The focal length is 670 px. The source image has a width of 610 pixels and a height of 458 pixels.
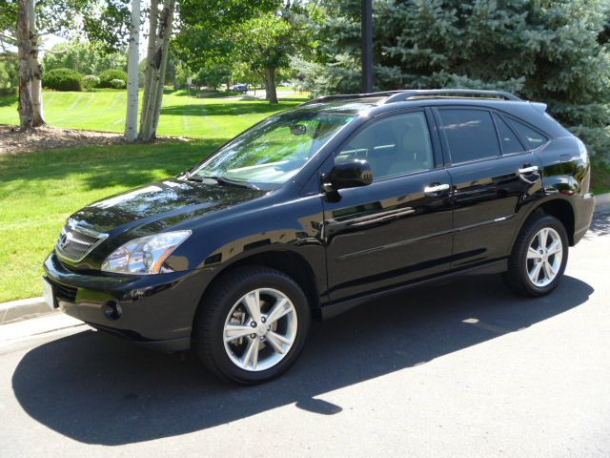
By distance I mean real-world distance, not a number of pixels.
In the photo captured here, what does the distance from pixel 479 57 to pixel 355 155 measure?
705 centimetres

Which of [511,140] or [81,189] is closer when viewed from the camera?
[511,140]

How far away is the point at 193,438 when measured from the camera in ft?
11.5

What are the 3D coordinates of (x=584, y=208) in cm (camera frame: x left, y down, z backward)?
(-247, -18, -592)

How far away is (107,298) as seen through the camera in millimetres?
3764

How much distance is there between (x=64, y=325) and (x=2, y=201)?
15.7 ft

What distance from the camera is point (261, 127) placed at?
5477mm

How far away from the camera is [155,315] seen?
12.3ft

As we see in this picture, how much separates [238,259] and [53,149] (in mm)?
12526

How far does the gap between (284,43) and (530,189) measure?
1670 inches

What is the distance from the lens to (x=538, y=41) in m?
10.1

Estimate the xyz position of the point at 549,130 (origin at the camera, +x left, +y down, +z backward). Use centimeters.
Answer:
(-211, -85, -578)

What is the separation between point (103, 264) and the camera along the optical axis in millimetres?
3906

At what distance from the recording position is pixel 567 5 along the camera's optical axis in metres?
10.2

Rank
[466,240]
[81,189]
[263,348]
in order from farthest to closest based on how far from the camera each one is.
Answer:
[81,189]
[466,240]
[263,348]

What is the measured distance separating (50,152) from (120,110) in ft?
82.7

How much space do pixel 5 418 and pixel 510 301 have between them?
13.0 ft

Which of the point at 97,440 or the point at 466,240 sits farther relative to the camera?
the point at 466,240

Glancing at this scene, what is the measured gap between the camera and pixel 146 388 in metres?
4.12

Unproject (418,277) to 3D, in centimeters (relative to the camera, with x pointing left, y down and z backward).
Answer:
(-82, 35, -485)

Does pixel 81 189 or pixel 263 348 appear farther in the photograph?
pixel 81 189

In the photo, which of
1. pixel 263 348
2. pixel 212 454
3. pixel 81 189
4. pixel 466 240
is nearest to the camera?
pixel 212 454

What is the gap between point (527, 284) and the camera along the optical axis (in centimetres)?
559
